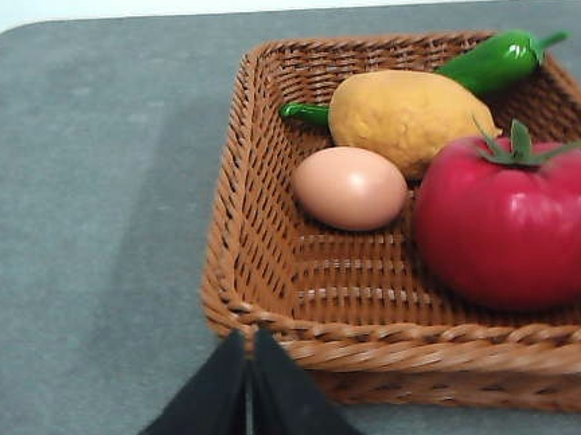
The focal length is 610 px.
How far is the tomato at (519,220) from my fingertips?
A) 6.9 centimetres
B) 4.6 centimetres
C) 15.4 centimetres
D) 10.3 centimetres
C
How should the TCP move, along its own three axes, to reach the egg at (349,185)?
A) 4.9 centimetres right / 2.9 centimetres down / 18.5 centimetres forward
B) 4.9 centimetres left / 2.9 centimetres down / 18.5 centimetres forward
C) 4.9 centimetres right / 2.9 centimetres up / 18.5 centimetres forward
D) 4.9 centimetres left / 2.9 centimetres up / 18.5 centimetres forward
A
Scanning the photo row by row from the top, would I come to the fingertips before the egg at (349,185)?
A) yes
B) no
B
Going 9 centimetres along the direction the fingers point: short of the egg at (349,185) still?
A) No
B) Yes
B
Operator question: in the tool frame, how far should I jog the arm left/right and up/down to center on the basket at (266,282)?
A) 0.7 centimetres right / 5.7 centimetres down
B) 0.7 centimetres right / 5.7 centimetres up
A
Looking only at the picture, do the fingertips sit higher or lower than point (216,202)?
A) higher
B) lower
B
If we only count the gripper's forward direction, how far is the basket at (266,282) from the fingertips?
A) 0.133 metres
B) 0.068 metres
A
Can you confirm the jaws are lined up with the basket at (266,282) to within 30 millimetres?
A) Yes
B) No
B
